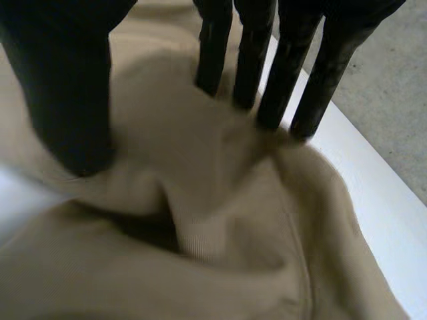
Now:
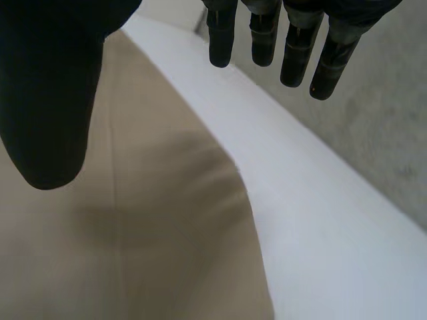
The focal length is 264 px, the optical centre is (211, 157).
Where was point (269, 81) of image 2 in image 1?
out of view
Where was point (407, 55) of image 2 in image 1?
out of view
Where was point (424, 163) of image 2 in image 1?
[369, 56]
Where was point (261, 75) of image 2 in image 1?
out of view
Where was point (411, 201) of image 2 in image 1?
[350, 98]
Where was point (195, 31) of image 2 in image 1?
out of view
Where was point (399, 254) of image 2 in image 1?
[325, 142]
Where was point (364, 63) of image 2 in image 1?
out of view
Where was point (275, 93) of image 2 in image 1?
out of view
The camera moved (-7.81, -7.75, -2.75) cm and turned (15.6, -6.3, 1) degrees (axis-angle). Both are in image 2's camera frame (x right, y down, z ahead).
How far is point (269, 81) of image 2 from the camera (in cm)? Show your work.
Same point in image 1: out of view, so can't triangulate
Estimated depth ~ 77.7 cm
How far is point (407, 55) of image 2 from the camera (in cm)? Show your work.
Same point in image 1: out of view, so can't triangulate
Estimated depth ~ 55.1 cm
